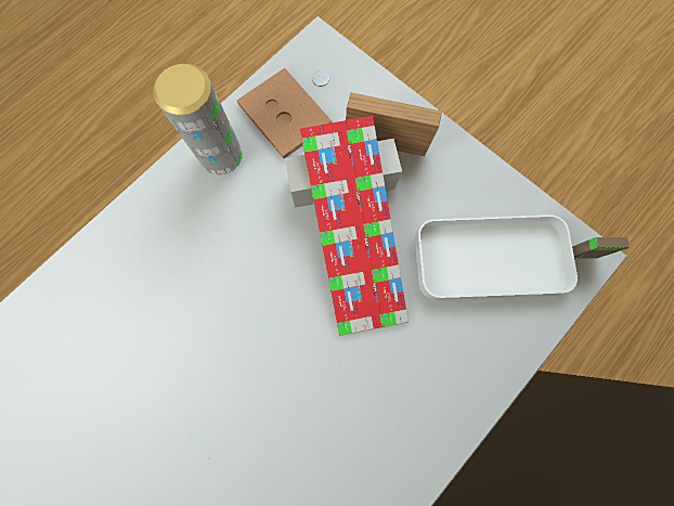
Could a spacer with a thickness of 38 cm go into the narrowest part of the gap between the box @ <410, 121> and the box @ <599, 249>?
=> No
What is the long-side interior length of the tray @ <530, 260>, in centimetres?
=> Roughly 17 cm
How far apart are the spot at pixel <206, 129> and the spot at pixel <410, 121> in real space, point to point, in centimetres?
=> Roughly 21 cm
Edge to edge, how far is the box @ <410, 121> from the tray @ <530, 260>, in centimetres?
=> Roughly 9 cm
